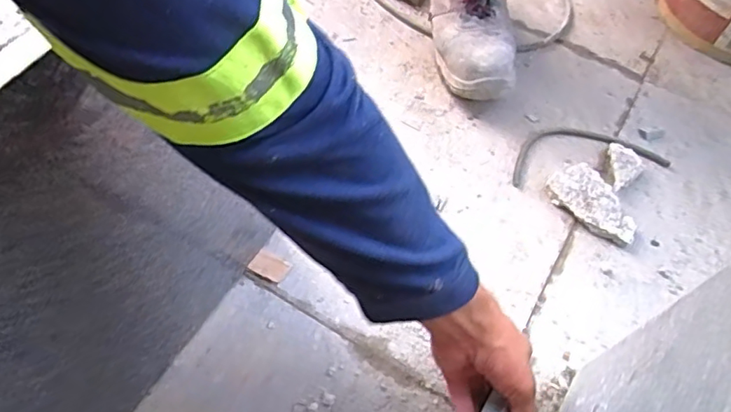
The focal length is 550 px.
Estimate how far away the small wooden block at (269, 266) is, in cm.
63.7
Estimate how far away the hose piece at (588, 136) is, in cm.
76.5
